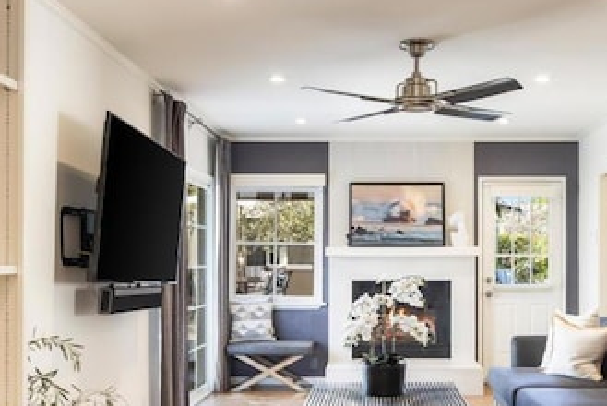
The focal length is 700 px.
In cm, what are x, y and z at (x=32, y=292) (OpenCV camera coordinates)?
(-125, 42, 340)

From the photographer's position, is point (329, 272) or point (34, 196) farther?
point (329, 272)

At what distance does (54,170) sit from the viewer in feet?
12.0

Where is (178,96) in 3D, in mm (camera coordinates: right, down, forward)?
(-919, -783, 5457)

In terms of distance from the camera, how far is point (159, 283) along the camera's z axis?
456 cm

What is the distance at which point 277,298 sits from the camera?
6.99 metres

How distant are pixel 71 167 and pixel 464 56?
2.30 metres

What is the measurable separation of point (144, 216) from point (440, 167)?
369cm

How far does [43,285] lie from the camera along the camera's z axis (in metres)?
3.50

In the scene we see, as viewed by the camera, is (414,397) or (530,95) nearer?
(414,397)

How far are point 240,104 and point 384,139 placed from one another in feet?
5.93

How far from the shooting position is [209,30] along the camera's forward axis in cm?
387

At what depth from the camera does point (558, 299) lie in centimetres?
675

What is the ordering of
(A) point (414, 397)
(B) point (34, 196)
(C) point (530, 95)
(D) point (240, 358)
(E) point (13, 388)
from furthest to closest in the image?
(D) point (240, 358) > (C) point (530, 95) > (A) point (414, 397) > (B) point (34, 196) > (E) point (13, 388)

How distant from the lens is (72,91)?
388cm

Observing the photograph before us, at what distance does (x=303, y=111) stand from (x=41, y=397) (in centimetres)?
325

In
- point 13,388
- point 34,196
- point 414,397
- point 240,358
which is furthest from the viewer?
point 240,358

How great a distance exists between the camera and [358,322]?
4.37 m

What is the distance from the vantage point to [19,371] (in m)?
2.54

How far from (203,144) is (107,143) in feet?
9.70

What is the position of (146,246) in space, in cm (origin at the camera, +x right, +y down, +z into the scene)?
(-86, 25, 404)

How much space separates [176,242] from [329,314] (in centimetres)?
260

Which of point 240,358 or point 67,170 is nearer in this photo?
point 67,170
